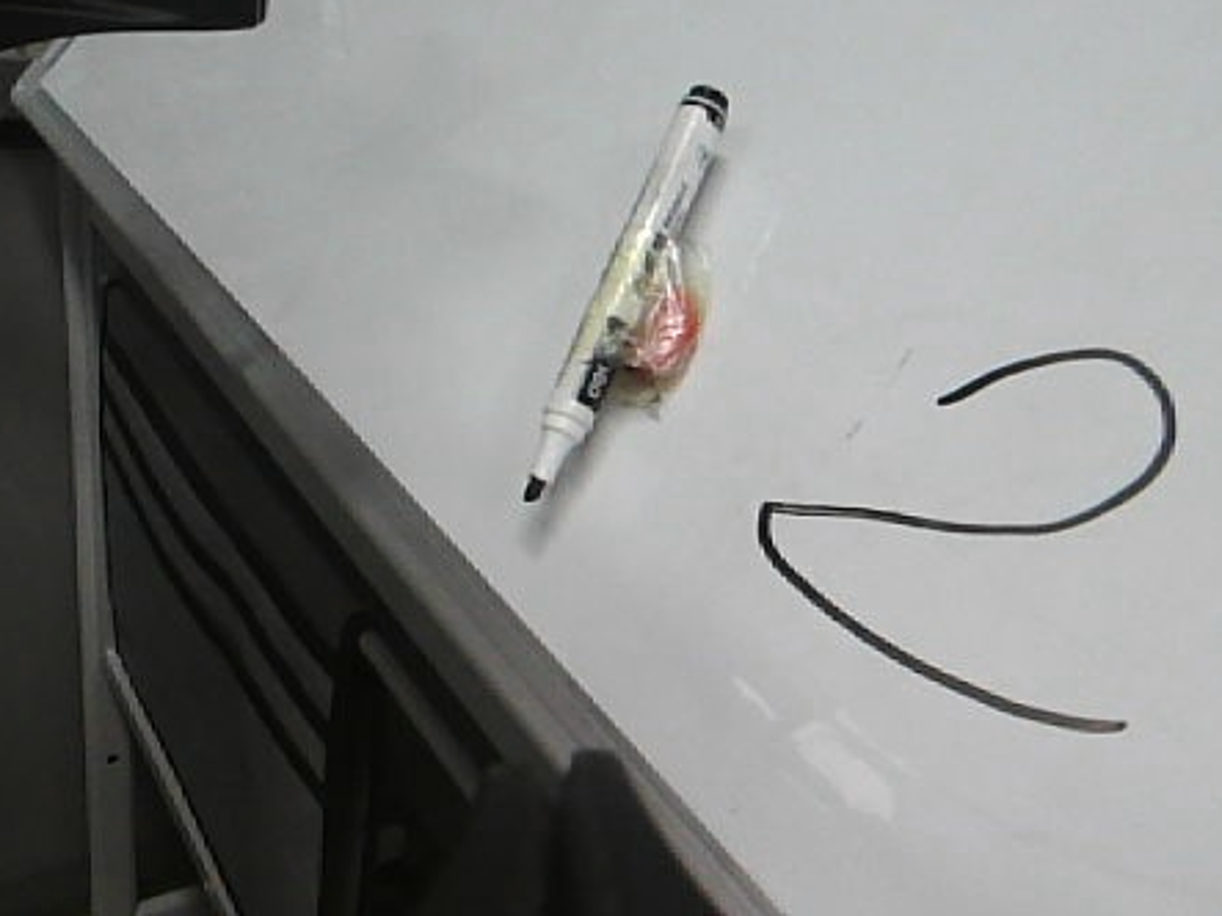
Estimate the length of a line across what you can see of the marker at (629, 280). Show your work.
Real size: about 13.7 cm
Edges: (534, 501), (712, 88)
Apparent size = sqrt((712 - 534)^2 + (501 - 88)^2) = 450 px
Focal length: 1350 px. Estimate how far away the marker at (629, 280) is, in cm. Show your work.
Depth = focal length * real size / apparent size = 1350 * 13.7 / 450 = 41.1 cm
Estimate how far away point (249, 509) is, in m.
0.645
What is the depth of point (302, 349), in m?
0.522
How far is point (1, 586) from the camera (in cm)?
106.2
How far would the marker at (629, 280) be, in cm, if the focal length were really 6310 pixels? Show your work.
Depth = focal length * real size / apparent size = 6310 * 13.7 / 450 = 192.1 cm
